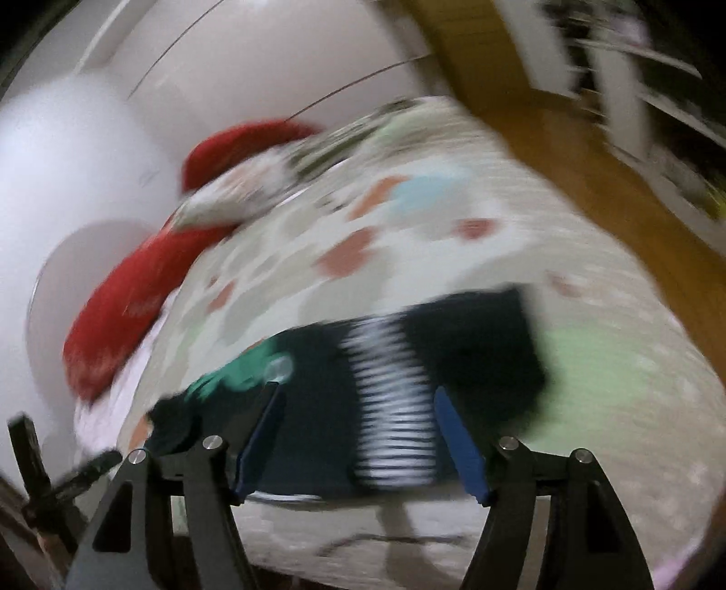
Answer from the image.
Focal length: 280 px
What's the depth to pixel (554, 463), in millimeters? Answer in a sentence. The depth of pixel (554, 463) is 61 millimeters.
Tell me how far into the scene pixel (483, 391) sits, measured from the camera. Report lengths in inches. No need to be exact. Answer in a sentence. The camera sees pixel (483, 391) at a depth of 6 inches.
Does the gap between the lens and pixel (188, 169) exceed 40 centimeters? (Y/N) Y.
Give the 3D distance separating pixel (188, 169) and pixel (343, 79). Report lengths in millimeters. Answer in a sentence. The estimated distance from pixel (343, 79) to pixel (188, 169) is 1503 millimeters.
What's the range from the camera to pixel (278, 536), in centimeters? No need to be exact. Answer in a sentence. Pixel (278, 536) lies at roughly 16 centimeters from the camera.
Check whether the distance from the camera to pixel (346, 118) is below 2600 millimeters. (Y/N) Y.
